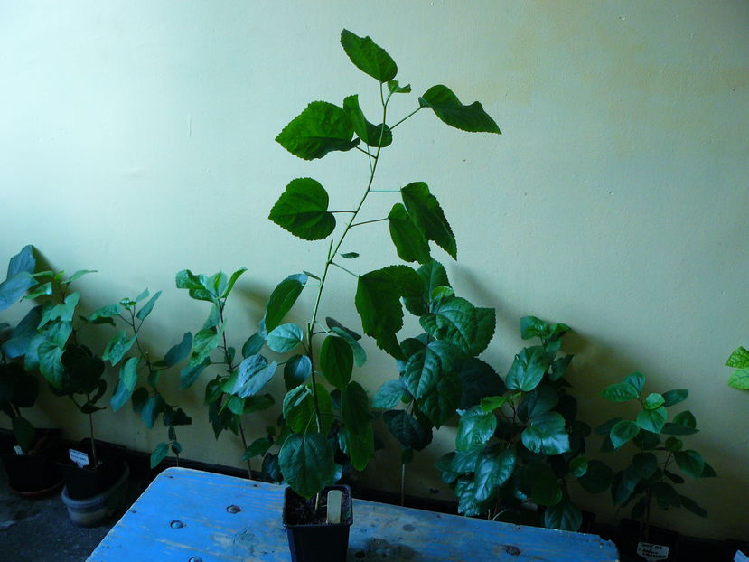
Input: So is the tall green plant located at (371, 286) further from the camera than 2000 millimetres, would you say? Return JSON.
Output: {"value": false}
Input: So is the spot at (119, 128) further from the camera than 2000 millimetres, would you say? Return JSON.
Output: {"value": false}
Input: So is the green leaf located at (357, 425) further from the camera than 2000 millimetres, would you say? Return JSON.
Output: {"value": false}
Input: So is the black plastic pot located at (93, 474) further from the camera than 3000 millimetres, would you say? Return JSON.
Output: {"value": false}
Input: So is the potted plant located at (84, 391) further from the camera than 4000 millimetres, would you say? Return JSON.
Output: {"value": false}
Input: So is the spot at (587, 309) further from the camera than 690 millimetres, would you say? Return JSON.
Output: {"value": true}
